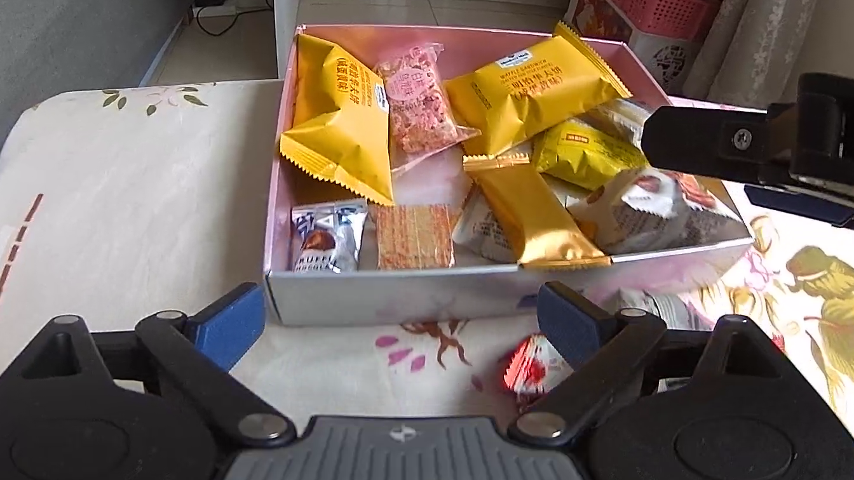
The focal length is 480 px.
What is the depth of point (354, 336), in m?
0.209
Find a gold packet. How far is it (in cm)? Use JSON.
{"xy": [532, 220], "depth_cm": 21.2}
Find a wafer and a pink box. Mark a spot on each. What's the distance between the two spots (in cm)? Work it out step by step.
Wafer: at (415, 235), depth ≈ 22.2 cm
Pink box: at (393, 295), depth ≈ 19.2 cm
Gap in the image plane ≈ 2.4 cm
Depth gap = 22.2 − 19.2 = 3.0 cm
Distance = √(gap in the image plane² + depth gap²) = √(2.4² + 3.0²) = 3.8 cm
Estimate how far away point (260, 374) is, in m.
0.190
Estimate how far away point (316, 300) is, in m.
0.190
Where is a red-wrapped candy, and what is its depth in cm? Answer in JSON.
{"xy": [528, 371], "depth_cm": 17.5}
